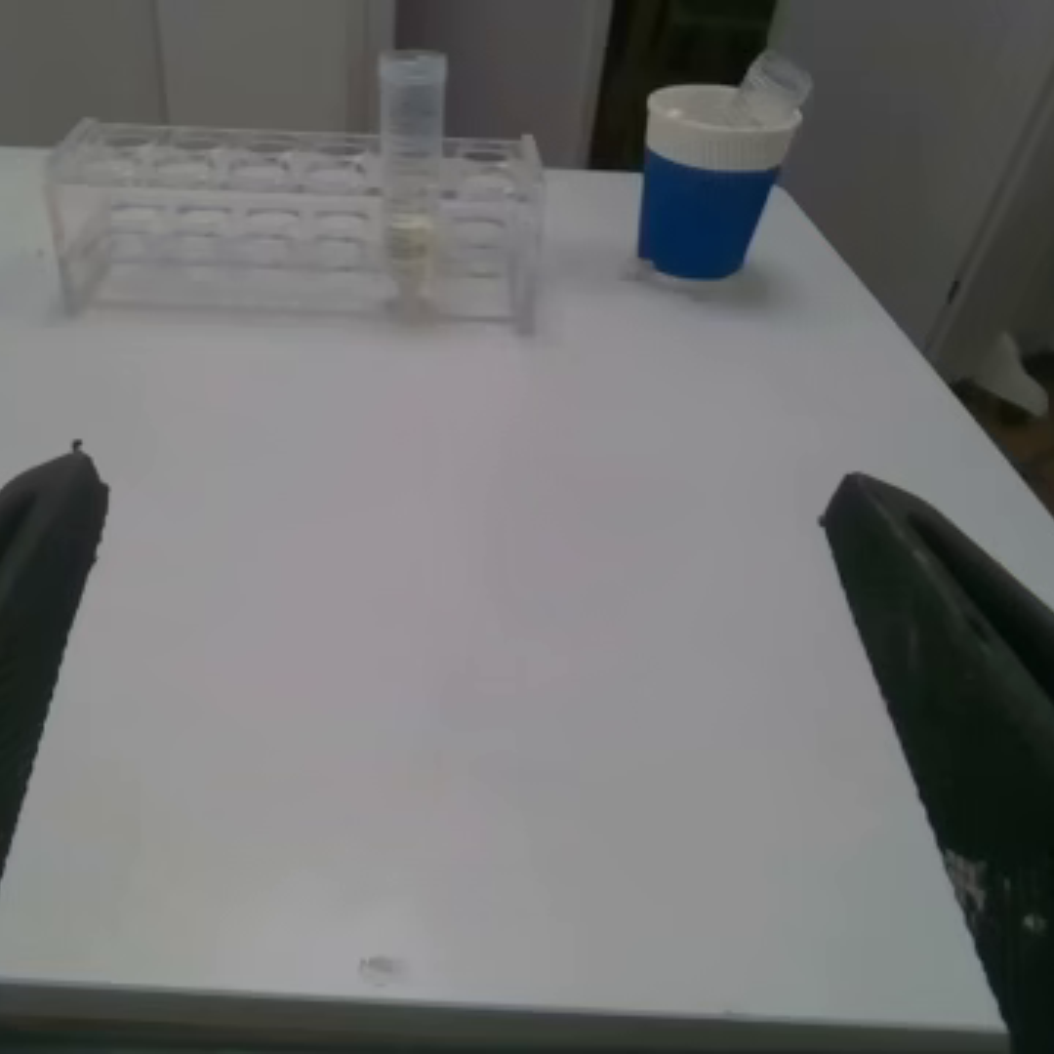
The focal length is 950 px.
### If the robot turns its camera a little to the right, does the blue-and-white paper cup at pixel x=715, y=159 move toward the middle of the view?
yes

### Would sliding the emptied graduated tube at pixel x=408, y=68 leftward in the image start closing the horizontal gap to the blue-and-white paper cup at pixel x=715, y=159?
no

